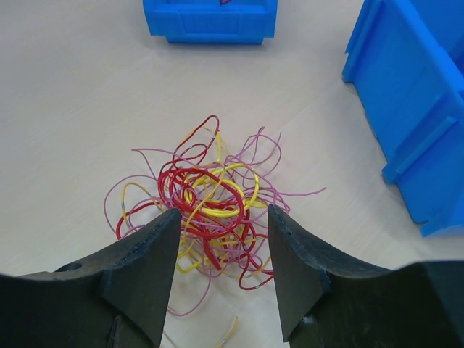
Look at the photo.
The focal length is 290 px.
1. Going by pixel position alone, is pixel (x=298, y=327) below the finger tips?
yes
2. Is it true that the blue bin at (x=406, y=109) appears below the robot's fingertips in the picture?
no
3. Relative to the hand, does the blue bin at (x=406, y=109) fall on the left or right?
right
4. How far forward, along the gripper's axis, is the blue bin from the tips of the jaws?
around 0.115 metres
